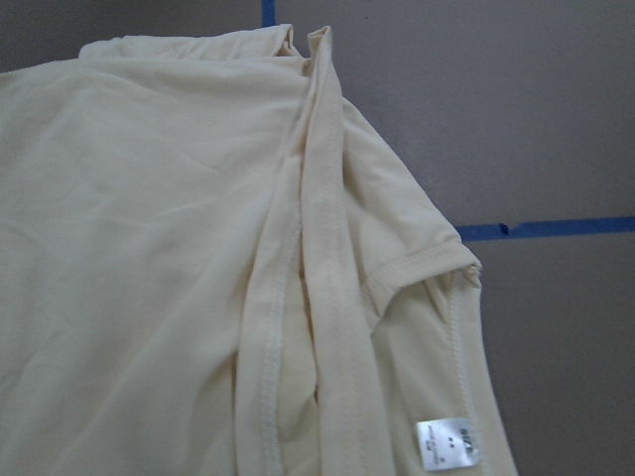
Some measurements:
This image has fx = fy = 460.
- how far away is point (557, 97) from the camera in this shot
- 31.4cm.
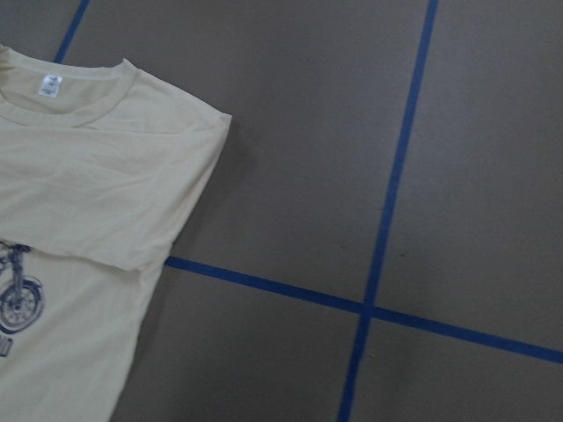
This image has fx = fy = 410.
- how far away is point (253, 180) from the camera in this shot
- 41.0cm.
